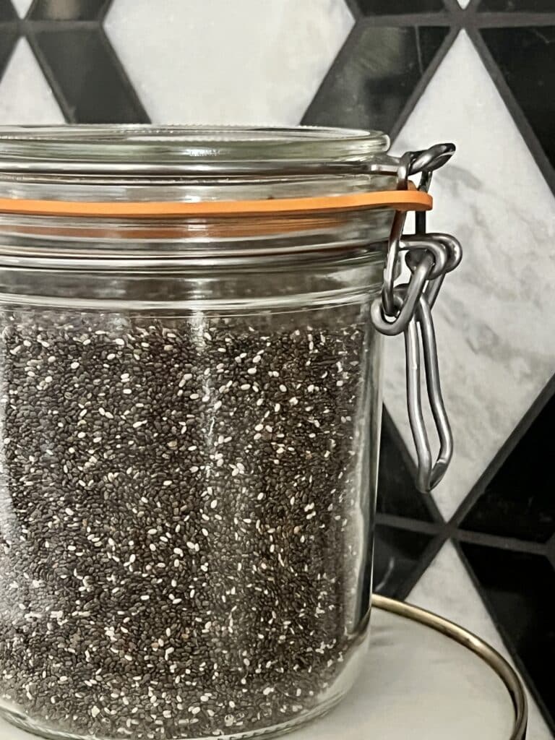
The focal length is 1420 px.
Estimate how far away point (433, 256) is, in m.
0.320
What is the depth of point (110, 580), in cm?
31.5
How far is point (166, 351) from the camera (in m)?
0.309
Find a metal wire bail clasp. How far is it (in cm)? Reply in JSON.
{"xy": [419, 312], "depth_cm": 32.6}
